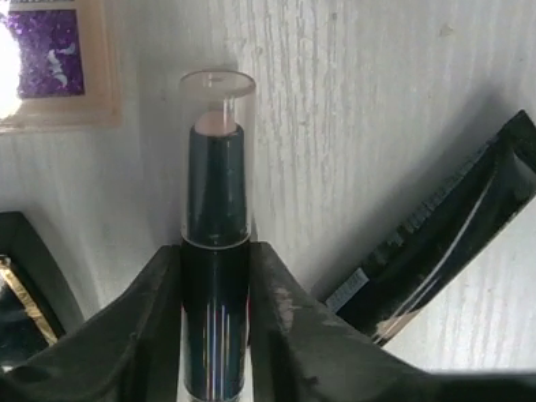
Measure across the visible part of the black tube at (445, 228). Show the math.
Actual size ≈ 1.8 cm
Edges: (422, 204), (474, 258)
Size in the image = √((474 − 422)² + (258 − 204)²) = 75 px
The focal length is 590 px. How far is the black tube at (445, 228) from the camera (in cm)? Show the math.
Depth = focal length × actual size ÷ size in the image = 590 × 1.8 ÷ 75 = 14.2 cm
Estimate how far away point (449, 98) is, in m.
0.141
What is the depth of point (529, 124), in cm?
14.1
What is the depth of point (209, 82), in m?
0.127
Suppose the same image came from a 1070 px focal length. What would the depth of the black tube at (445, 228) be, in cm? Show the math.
Depth = focal length × actual size ÷ size in the image = 1070 × 1.8 ÷ 75 = 25.7 cm
